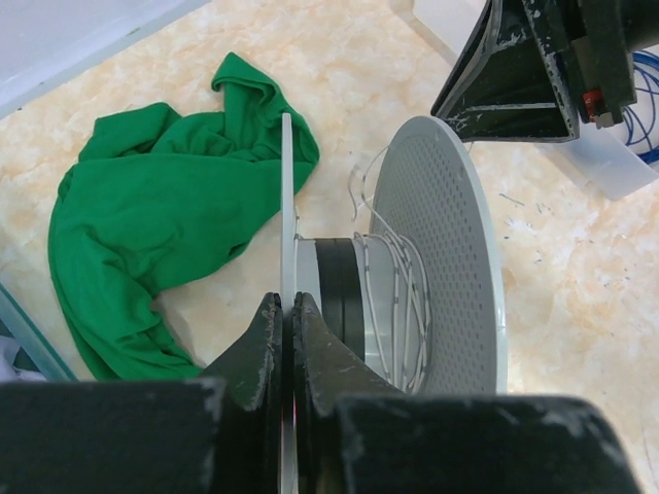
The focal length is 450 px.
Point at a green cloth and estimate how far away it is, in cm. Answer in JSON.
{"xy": [169, 187], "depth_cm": 37.4}
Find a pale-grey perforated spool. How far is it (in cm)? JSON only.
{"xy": [429, 200], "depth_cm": 18.3}
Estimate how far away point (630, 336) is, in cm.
38.0
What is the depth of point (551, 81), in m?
0.192
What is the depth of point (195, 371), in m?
0.371
